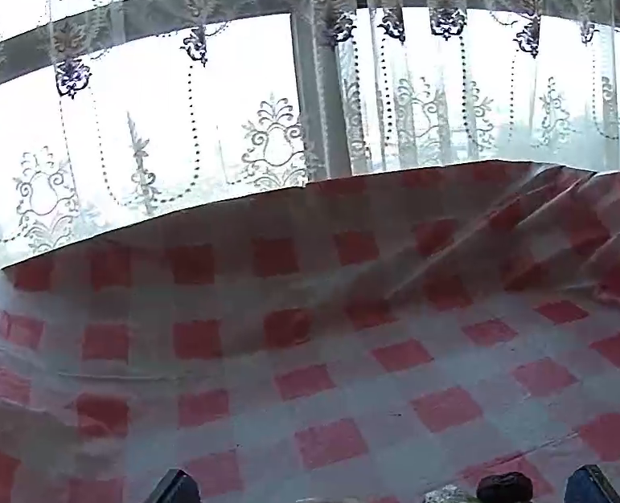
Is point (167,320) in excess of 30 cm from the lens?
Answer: Yes.
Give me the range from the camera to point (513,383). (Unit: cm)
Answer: Looks like 45.0 cm.
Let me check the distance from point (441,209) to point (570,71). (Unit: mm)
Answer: Estimated: 426 mm.
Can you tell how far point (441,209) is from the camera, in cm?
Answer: Around 72.1 cm.
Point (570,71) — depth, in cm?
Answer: I'd estimate 81.5 cm.
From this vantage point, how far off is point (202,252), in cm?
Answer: Around 65.9 cm.
